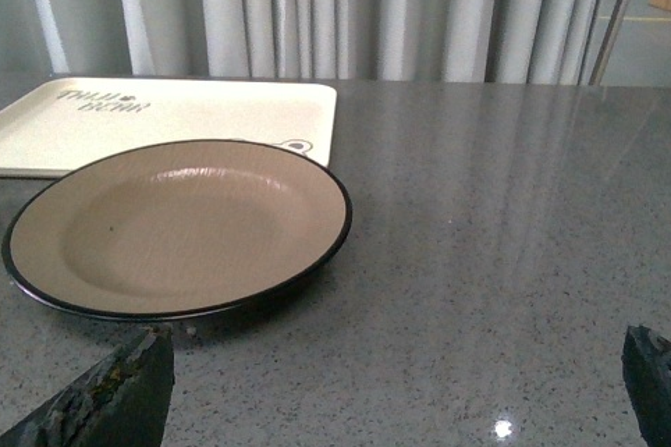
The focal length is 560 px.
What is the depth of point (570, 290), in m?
0.39
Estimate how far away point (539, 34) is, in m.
0.78
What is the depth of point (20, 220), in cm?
36.5
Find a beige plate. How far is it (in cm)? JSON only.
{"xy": [181, 230], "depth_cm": 41.5}
